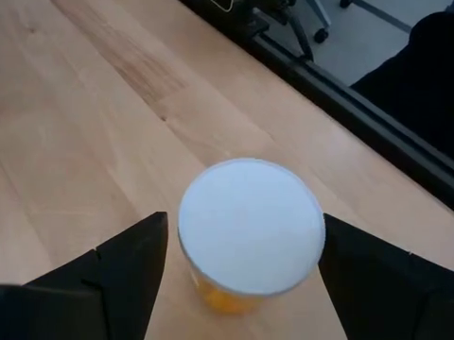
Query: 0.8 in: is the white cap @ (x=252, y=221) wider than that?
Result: Yep
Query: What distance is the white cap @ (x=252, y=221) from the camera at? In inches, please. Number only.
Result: 3.6
